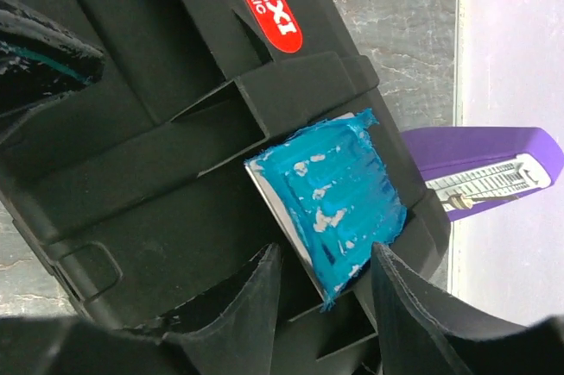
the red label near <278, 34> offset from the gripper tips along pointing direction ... 0.100 meters
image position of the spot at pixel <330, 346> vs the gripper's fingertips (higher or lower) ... lower
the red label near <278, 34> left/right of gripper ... left
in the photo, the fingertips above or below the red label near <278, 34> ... below
